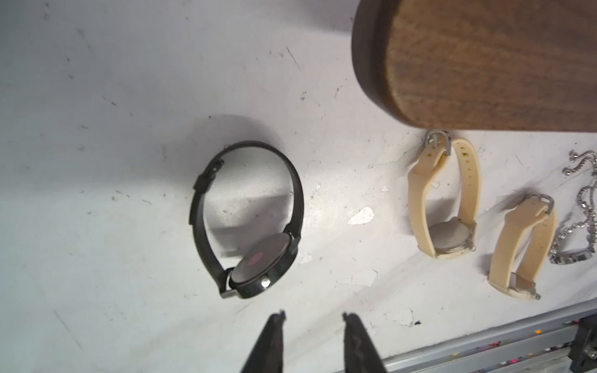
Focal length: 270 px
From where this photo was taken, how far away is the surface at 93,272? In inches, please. 6.1 in.
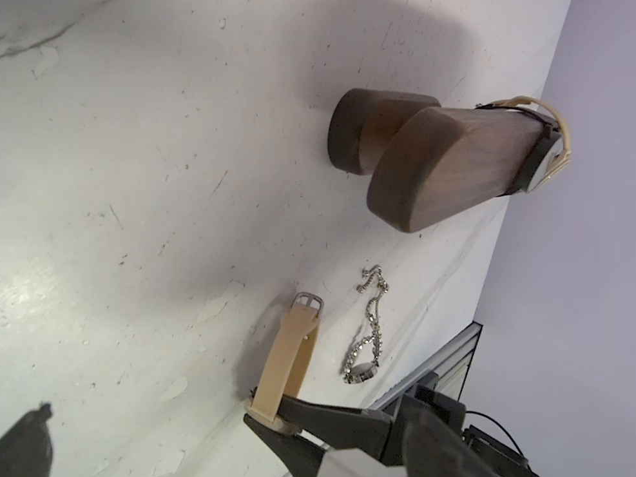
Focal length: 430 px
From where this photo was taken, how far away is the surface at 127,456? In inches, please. 8.3 in.
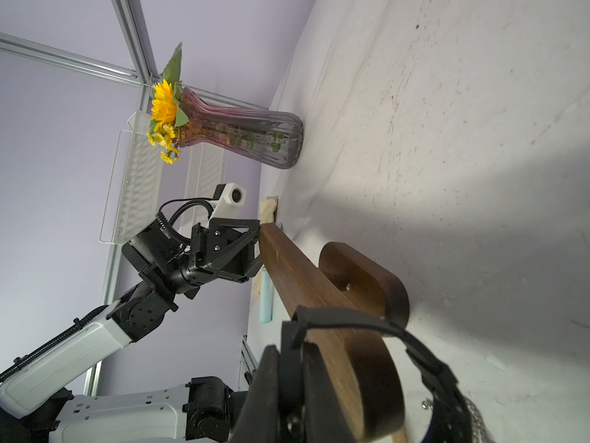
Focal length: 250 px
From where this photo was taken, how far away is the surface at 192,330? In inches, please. 30.2 in.
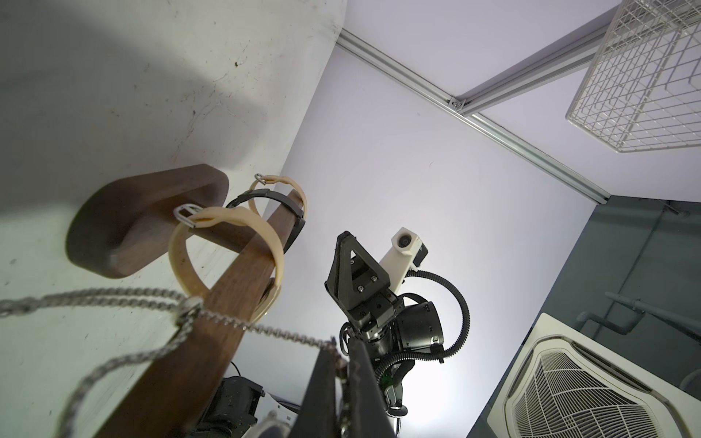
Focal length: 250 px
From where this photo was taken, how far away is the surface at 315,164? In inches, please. 28.0 in.
